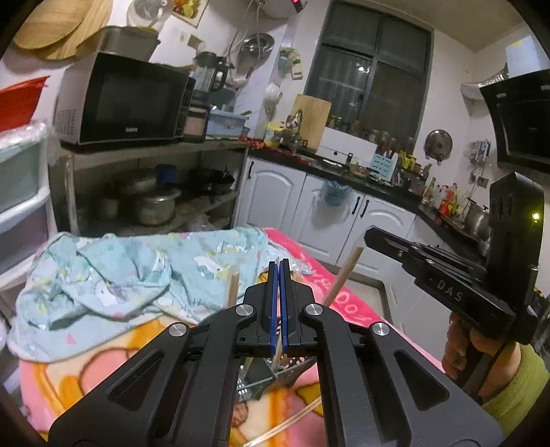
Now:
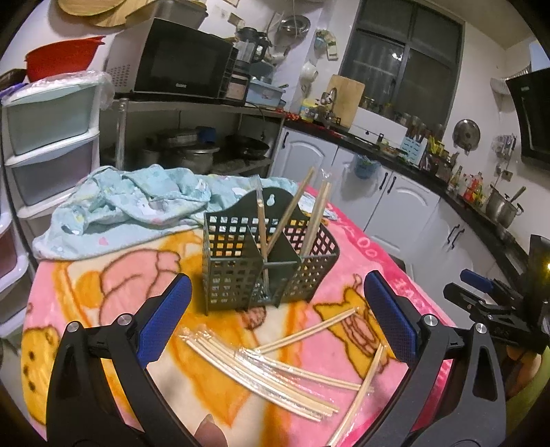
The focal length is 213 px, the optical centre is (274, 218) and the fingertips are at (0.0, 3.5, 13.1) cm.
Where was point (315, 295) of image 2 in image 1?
[296, 381]
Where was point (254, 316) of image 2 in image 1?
[237, 414]
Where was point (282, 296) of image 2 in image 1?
[262, 391]
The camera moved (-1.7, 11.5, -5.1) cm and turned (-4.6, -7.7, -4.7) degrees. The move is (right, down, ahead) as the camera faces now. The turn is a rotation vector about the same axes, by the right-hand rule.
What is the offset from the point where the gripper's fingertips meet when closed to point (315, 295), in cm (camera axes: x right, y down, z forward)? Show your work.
In image 1: (296, 381)
Lens distortion: too large to triangulate
Estimated depth ≈ 34.7 cm
Right of the camera ≈ 7.0 cm
Down from the camera ≈ 13.2 cm
From the fingertips = (right, down, depth) - fingertips = (7.0, 13.2, 34.7) - (0.0, 3.5, 13.1) = (7.0, 9.7, 21.6) cm
Between the fingers? no
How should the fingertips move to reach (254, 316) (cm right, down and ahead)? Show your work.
In image 1: (237, 414)
Lens distortion: too large to triangulate
Estimated depth ≈ 28.0 cm
Right of the camera ≈ -2.8 cm
Down from the camera ≈ 14.0 cm
From the fingertips = (right, down, depth) - fingertips = (-2.8, 14.0, 28.0) - (0.0, 3.5, 13.1) = (-2.8, 10.5, 14.9) cm
Between the fingers? no
